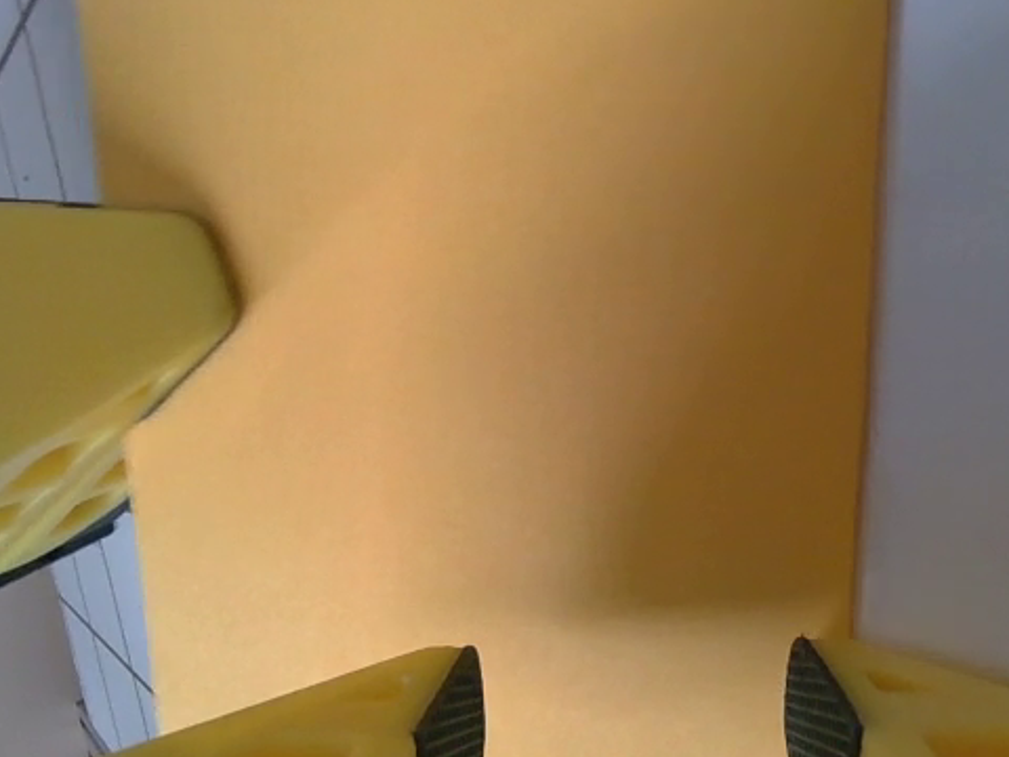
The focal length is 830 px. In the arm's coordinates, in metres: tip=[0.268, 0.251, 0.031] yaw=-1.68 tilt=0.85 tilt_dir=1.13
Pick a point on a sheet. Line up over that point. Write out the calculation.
Sheet: at (516, 244)
Spot straight below the gripper: (700, 649)
Error right in the image ≈ -0.021 m
Error up in the image ≈ 0.048 m
Image right, in the arm's axes = (cos(yaw), sin(yaw)) = (cos(-1.68), sin(-1.68)) = (-0.109, -0.994)
Image up, in the arm's axes = (-sin(yaw), cos(yaw)) = (0.994, -0.109)
Move = error right × image right + error up × image up = -0.021 × (-0.109, -0.994) + 0.048 × (0.994, -0.109) = (0.050, 0.016) m
New position = tip + move = (0.268, 0.251) + (0.050, 0.016) = (0.318, 0.267) m
Distance to move = √(0.050² + 0.016²) = 0.052 m
Lined up before the move (within 0.02 m)? 0.052 ≥ 0.02, so no
